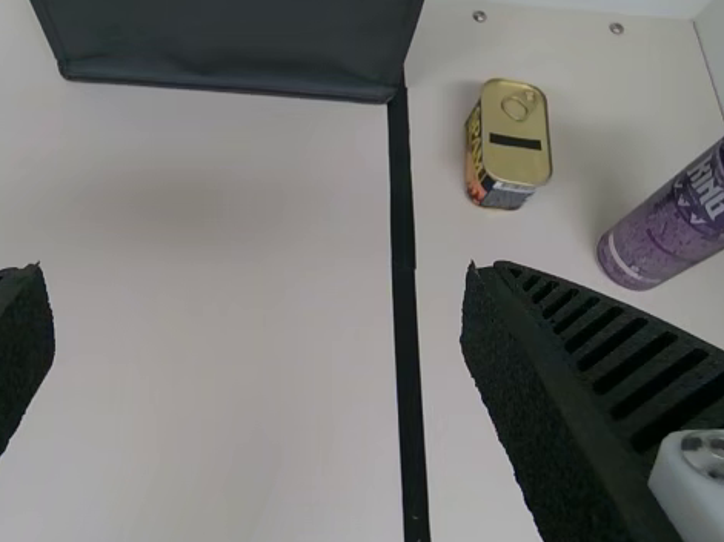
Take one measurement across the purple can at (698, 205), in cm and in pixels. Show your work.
Physical span ≈ 5.7 cm
Endpoints: (679, 171), (723, 247)
Apparent span = √((723 − 679)² + (247 − 171)²) = 88 px
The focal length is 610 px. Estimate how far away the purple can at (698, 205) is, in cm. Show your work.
Depth = focal length × physical span / apparent span = 610 × 5.7 / 88 = 39.5 cm
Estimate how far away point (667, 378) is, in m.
0.08
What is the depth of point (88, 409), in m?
0.41
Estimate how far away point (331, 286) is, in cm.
46.5
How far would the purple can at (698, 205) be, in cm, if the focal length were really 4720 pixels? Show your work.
Depth = focal length × physical span / apparent span = 4720 × 5.7 / 88 = 305.7 cm
